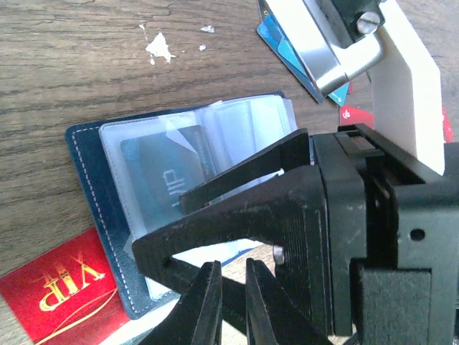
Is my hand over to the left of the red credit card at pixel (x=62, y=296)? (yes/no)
no

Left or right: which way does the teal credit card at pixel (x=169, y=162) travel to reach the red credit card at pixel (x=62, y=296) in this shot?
left

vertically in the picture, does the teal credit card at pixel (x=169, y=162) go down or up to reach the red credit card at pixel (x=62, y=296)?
down

